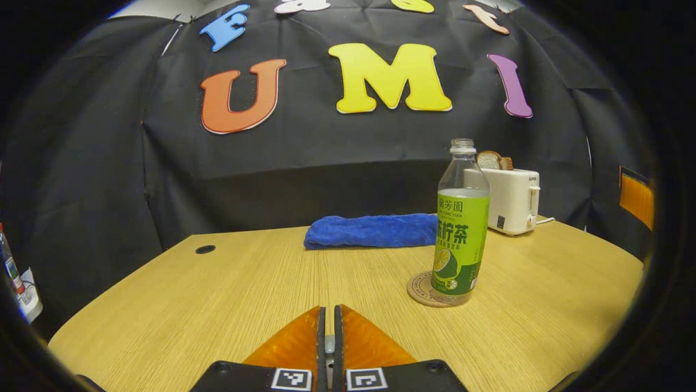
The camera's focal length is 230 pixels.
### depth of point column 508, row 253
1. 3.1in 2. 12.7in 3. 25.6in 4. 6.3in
2

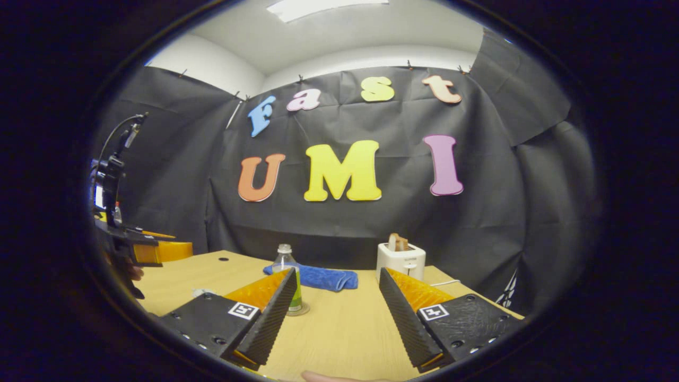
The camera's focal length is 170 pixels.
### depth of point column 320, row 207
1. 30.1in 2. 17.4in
1

